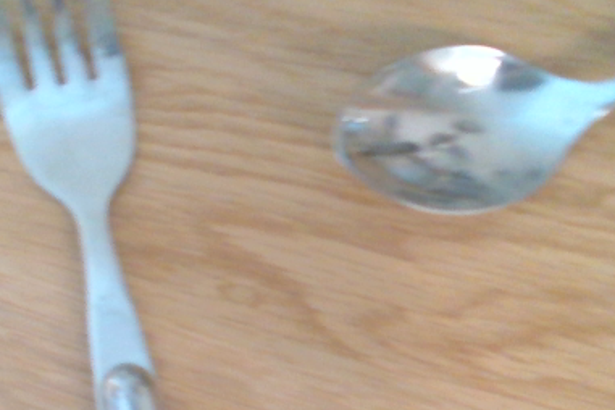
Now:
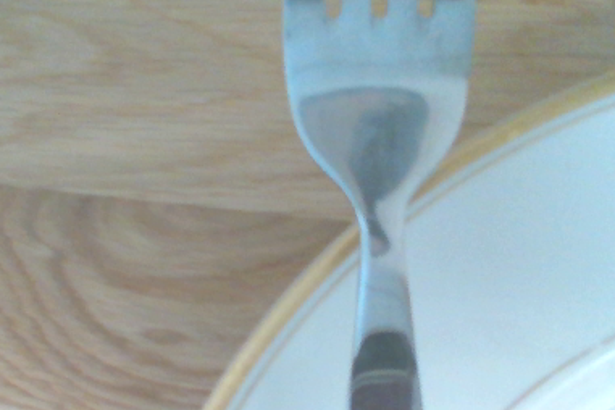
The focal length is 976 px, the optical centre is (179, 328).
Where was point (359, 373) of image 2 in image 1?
moved
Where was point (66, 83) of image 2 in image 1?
out of view
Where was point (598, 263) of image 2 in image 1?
out of view
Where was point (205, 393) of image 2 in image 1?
out of view
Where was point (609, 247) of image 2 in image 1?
out of view
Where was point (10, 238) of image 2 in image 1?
out of view
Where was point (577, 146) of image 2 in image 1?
out of view
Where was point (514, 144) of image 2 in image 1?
out of view
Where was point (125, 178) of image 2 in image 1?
out of view
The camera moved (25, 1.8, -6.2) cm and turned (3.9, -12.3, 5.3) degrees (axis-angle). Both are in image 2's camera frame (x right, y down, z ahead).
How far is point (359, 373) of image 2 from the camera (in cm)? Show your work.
Same point in image 1: it moved, so can't triangulate
Estimated depth ≈ 14.0 cm
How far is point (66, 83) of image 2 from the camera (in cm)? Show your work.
Same point in image 1: out of view, so can't triangulate
Estimated depth ≈ 22.7 cm
